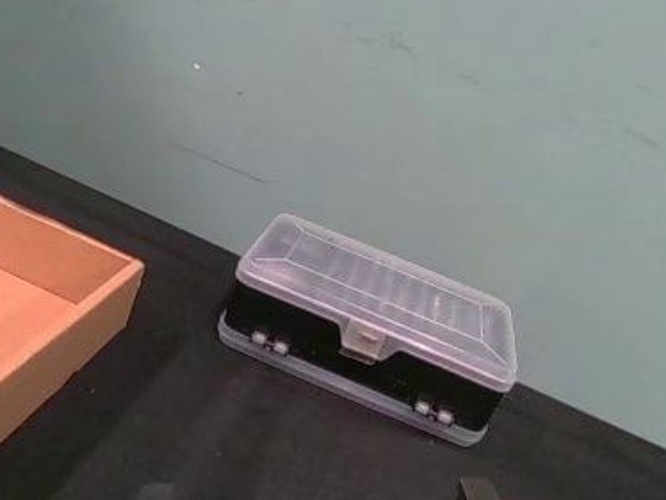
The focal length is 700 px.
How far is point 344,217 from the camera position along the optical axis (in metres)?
0.747

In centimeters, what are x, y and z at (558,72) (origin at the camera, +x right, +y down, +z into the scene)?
(19.9, -15.9, 64.7)

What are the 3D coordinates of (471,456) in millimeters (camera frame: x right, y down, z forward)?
(73, 111, 384)

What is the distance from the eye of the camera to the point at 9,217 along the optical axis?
0.354 meters

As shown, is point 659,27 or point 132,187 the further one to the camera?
point 132,187

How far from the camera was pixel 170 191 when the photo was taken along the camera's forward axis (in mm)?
788

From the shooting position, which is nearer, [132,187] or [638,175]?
[638,175]

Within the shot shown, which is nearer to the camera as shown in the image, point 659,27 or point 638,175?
point 659,27

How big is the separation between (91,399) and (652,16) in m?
0.553

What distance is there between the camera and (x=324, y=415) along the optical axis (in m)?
0.365

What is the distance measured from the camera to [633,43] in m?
0.626

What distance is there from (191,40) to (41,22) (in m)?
0.183

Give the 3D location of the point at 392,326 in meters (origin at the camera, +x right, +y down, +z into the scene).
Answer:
(0.030, 0.040, 0.372)

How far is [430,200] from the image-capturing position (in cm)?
71.7

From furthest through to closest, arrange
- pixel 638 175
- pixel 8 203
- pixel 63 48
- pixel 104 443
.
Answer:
pixel 63 48 > pixel 638 175 > pixel 8 203 > pixel 104 443

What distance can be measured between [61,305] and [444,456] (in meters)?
0.217

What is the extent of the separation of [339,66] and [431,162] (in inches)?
5.15

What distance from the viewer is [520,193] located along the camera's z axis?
27.27 inches

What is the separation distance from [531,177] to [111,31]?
460 millimetres

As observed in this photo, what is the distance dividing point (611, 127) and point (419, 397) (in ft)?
1.277

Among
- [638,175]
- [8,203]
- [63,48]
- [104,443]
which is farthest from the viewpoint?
[63,48]

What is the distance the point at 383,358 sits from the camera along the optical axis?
372 mm

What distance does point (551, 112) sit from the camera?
2.169 ft
